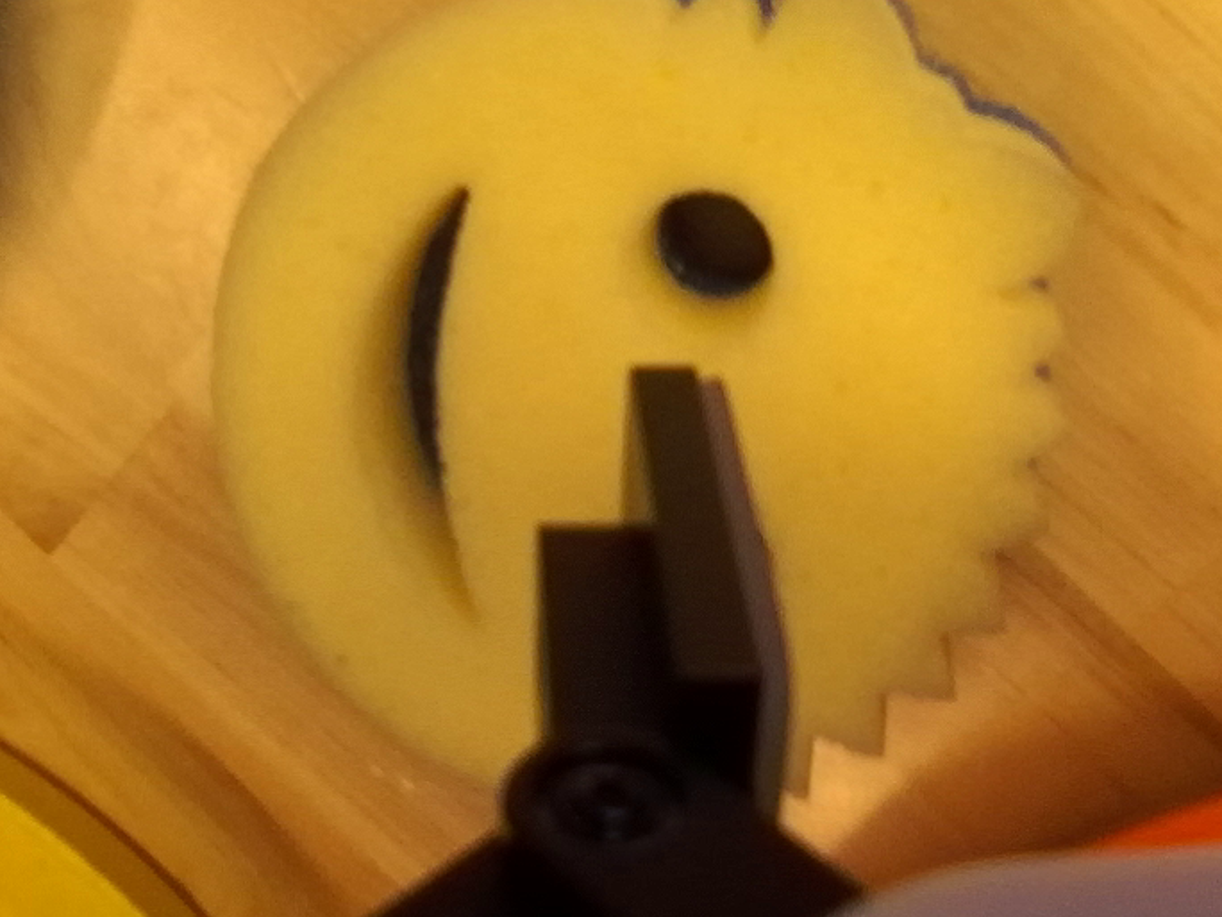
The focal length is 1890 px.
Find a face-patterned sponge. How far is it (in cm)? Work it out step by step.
Pixel: (374, 301)
Endpoints: (215, 352), (1050, 385)
Apparent span = sqrt((1050 - 215)^2 + (385 - 352)^2) = 836 px
Real span ≈ 9.8 cm
Distance from the camera = focal length * real span / apparent span = 1890 * 9.8 / 836 = 22.2 cm
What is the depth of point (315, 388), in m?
0.23
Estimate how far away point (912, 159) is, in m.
0.20
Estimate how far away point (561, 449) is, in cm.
22.4
